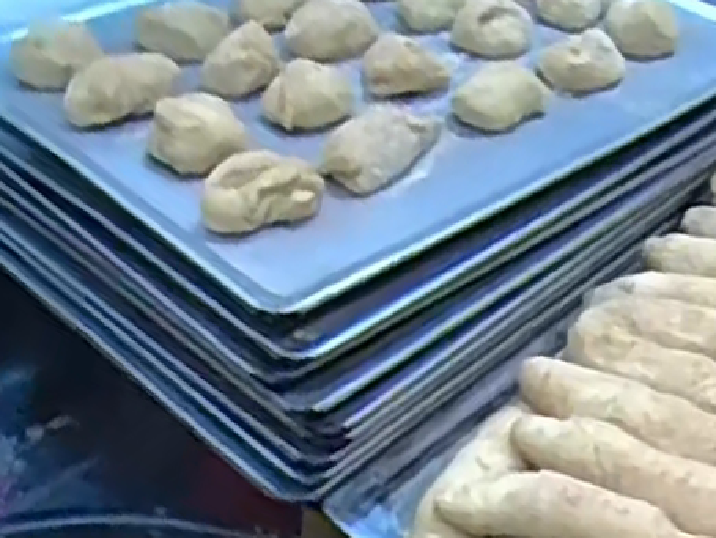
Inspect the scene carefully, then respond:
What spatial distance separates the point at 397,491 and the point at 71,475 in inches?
20.81

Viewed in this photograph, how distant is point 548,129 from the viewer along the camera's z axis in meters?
0.626

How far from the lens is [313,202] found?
21.19 inches

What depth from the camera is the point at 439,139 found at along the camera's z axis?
2.008 ft

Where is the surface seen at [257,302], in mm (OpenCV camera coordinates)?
(-44, 15, 477)

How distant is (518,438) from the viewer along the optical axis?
0.540 m

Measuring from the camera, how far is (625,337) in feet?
1.902

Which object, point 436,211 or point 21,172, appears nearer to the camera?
point 436,211

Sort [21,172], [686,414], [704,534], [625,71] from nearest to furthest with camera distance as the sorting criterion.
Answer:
[704,534], [686,414], [21,172], [625,71]

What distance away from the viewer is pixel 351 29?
68.1 cm

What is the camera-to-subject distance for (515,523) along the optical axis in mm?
496

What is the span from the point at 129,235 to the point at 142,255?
0.038 ft

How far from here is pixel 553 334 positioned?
0.640 metres

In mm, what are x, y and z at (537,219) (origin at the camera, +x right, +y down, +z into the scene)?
(95, -26, 573)

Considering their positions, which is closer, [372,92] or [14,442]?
[372,92]

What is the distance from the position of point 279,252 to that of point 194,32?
21.0cm

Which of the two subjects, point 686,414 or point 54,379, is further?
point 54,379

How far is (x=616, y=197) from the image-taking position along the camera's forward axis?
0.624 m

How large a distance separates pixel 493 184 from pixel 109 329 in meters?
0.224

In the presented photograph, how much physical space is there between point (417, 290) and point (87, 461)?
1.942 feet

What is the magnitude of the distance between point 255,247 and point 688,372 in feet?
0.777

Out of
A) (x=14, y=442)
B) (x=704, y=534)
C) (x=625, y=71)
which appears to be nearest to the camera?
(x=704, y=534)

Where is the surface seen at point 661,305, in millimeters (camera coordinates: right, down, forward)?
(170, 21, 604)
